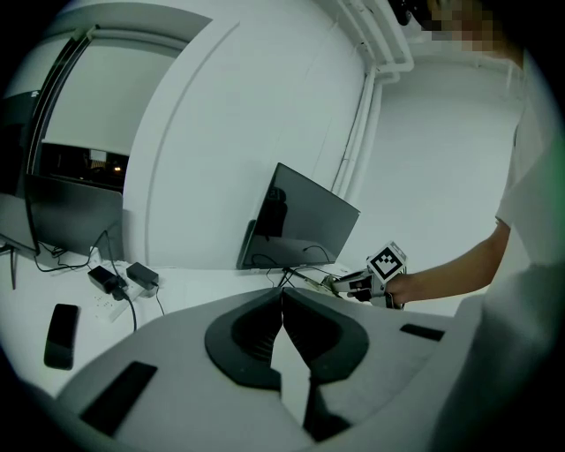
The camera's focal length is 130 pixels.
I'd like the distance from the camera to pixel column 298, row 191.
16.7 in
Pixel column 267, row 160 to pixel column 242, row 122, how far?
7.6 in
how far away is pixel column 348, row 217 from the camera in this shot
26.2 in
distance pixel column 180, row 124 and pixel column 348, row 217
33.1 in
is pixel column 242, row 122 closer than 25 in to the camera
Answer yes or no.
Yes
